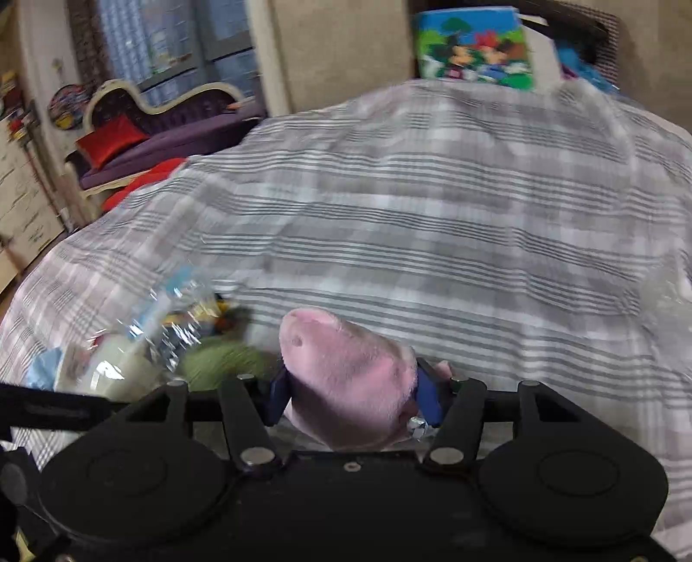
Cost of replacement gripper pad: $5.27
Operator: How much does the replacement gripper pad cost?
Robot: $5.27
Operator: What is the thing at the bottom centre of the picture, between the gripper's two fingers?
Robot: A soft pink plush or cloth item
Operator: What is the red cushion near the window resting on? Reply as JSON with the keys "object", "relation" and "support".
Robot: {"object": "red cushion", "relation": "on", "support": "purple sofa"}
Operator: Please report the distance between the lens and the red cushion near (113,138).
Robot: 144.2 centimeters or so.
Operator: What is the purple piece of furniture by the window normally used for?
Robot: Sitting or lounging on
